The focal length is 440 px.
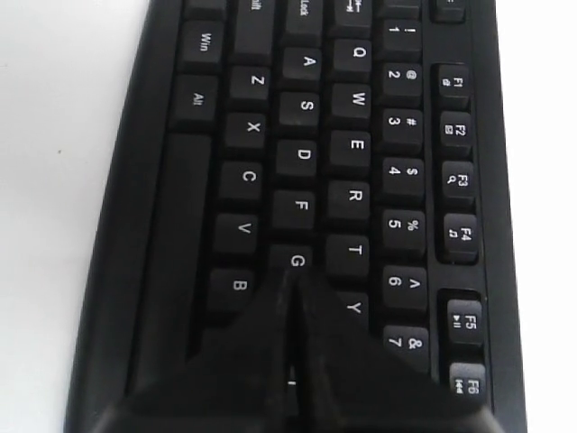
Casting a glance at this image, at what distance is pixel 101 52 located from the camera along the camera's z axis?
0.622 feet

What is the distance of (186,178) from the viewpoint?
0.515ft

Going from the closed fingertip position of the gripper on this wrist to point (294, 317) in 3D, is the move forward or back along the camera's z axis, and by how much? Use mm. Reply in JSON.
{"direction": "back", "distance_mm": 18}

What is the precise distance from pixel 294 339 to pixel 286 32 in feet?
0.386

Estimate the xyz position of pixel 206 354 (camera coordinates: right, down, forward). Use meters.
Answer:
(-0.013, 0.025, 0.073)

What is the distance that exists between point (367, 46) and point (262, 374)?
0.139 meters

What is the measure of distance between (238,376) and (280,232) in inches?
3.50

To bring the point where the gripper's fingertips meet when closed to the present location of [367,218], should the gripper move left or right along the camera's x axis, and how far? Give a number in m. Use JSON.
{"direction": "right", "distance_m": 0.026}

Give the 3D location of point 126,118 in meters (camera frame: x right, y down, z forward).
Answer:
(-0.061, -0.030, 0.169)

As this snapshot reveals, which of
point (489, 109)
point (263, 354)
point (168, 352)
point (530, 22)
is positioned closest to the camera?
point (263, 354)

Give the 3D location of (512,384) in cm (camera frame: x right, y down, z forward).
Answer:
(7.1, 5.9, 14.1)

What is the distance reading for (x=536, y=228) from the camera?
174 mm

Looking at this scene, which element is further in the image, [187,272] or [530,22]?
[530,22]

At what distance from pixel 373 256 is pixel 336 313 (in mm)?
65

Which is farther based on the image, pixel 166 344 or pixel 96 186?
pixel 96 186

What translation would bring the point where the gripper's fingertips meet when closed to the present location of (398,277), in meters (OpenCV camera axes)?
(0.035, -0.008, 0.027)

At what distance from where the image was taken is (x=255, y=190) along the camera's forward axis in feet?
0.509

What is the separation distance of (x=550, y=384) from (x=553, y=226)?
0.190ft

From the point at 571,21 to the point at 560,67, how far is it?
0.025 meters

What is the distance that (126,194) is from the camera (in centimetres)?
15.9

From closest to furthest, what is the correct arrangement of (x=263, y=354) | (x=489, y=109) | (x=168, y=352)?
(x=263, y=354), (x=168, y=352), (x=489, y=109)

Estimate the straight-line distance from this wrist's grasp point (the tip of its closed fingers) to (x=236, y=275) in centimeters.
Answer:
3.4

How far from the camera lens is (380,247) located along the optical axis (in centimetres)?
15.0

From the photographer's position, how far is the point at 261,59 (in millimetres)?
169

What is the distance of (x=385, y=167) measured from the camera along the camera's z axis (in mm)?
157

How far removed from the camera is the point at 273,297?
3.78 inches

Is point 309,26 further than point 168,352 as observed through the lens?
Yes
